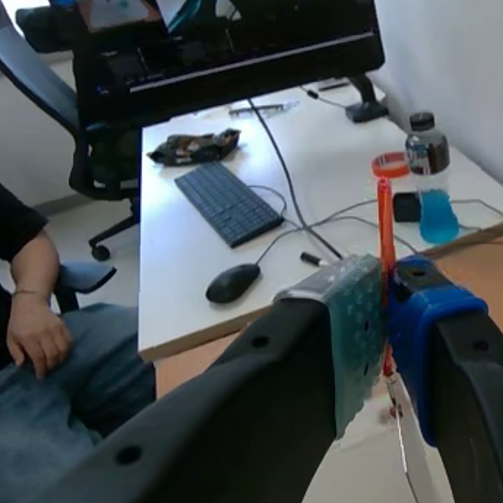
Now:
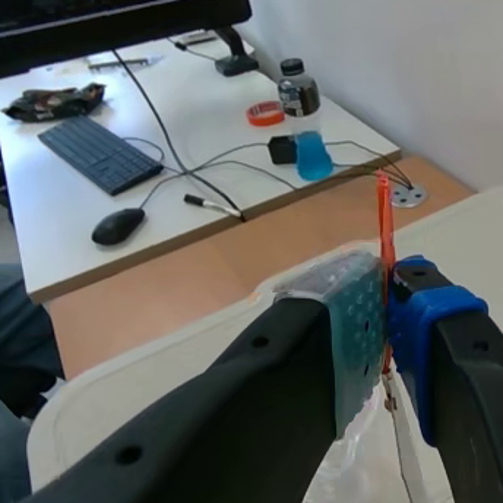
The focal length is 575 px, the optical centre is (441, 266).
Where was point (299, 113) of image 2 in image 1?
[425, 171]
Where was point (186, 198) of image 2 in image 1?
[302, 255]
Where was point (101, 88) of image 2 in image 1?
[236, 134]
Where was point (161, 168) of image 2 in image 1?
[281, 221]
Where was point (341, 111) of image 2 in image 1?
[472, 166]
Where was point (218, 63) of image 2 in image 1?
[348, 110]
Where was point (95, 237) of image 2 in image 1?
[209, 294]
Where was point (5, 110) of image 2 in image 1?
[150, 154]
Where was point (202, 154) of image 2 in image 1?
[324, 207]
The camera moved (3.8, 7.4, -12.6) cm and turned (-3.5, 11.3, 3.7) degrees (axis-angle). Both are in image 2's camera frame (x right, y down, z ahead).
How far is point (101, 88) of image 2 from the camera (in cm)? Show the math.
In image 1: (236, 134)
Lens distortion: too large to triangulate
Estimated depth ≈ 146.6 cm
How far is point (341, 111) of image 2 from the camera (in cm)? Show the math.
In image 1: (472, 166)
Lens distortion: small
With the camera's turn undone = (472, 166) rotated by (3.5, -11.3, -3.7) degrees = (350, 130)
Shift in y = 130 − 111 = 19 px
Pixels from centre = 130 − 266 = -136 px
Depth = (focal length × move down − pixels from centre × move ahead) / shift = (575 × 7.4 − (-136) × (-12.6)) / 19 = (4255 − 1713.6) / 19 = 2541.4 / 19 = 133.8 cm
